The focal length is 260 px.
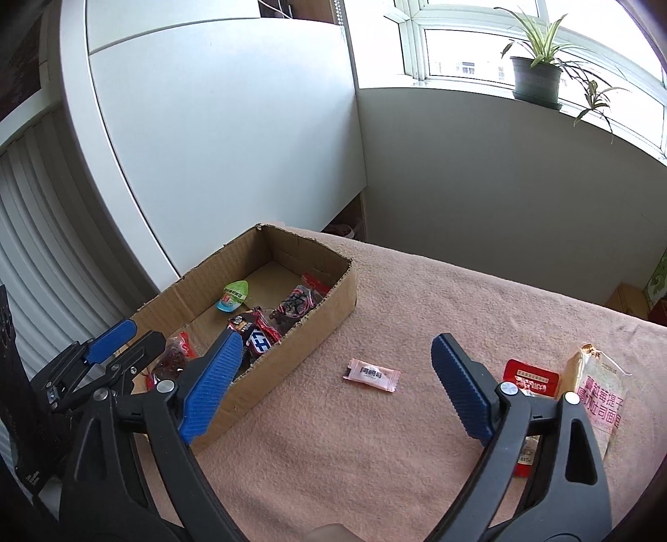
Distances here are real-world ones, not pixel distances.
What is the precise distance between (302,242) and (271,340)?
4.56 inches

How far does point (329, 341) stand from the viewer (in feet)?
0.832

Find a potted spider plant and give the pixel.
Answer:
(538,75)

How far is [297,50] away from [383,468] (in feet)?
2.136

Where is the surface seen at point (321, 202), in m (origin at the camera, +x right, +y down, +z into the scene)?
(-0.031, -0.146, 0.610)

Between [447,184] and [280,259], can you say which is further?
[447,184]

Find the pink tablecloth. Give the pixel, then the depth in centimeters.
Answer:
[417, 292], 28.2 centimeters

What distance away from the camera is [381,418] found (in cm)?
18.5

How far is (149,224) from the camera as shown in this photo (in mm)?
274

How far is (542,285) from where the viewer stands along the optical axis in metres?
0.630

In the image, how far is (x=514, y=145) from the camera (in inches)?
18.37

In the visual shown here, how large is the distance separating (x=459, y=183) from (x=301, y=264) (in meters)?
0.534

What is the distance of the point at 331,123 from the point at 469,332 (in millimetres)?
542

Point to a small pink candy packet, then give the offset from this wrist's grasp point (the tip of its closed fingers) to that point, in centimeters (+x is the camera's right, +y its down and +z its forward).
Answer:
[371, 375], offset (3.2, 6.4, 8.3)

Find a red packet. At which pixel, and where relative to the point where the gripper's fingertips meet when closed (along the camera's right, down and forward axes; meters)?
(532, 377), offset (0.169, 0.062, 0.026)

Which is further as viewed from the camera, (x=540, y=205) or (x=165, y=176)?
(x=540, y=205)

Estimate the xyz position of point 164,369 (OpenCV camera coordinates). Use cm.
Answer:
(-17.5, 10.9, 20.6)

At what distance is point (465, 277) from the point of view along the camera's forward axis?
0.284 meters

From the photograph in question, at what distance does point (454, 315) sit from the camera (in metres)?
0.250

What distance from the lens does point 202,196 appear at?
1.105 feet

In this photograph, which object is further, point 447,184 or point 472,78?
point 472,78
